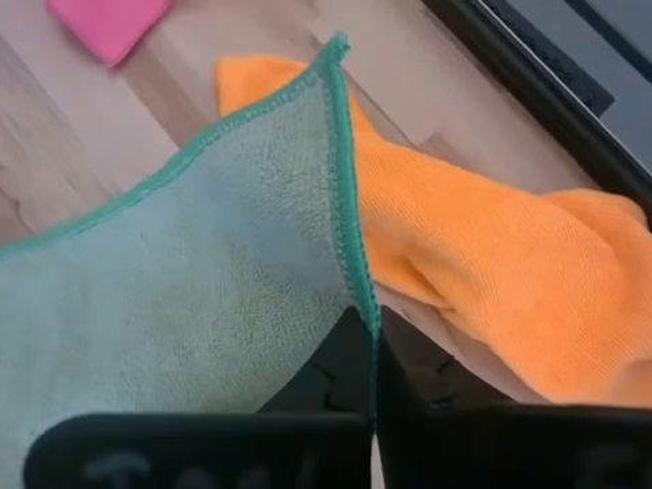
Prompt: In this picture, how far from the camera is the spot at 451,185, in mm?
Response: 258 mm, roughly.

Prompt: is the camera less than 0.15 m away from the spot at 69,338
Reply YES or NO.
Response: NO

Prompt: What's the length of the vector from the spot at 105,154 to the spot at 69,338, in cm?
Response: The distance is about 11.8 cm.

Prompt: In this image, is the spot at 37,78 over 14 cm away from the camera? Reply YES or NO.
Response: YES

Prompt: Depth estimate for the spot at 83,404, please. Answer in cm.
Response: Its depth is about 20.4 cm.

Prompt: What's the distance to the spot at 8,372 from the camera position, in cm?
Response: The spot at 8,372 sits about 21.5 cm away.

